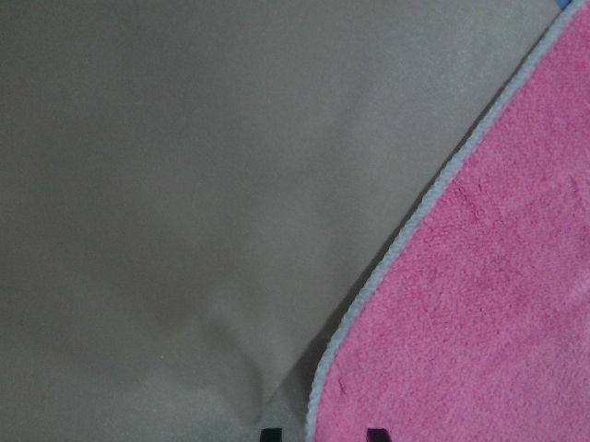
Estimate the camera's range to point (371,293). In mm, please. Number only.
175

Is point (459,381) more remote from the camera than point (195,384)?
yep

Of point (371,350) and point (584,393), which has the smaller depth?
point (371,350)

What's the depth of point (482,291) in this frame in mm? Number only.
191

How far off is point (259,370) from whoever took this picture in mm? Number only.
169

What's the as-the-crow-flies distance from point (584,393) to point (195,384) in mm? Number only.
198

